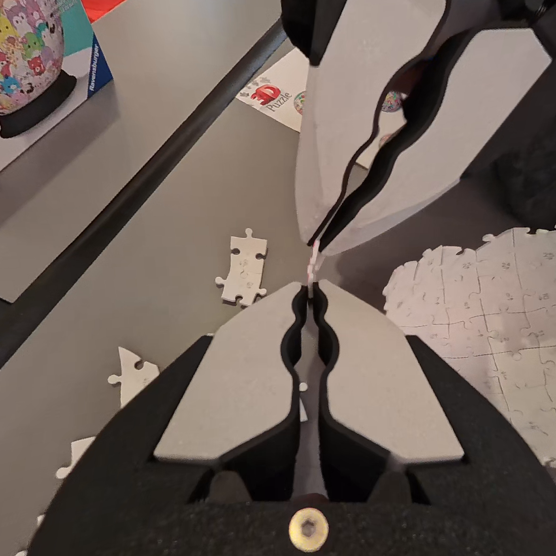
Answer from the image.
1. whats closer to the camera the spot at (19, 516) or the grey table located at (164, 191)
the spot at (19, 516)
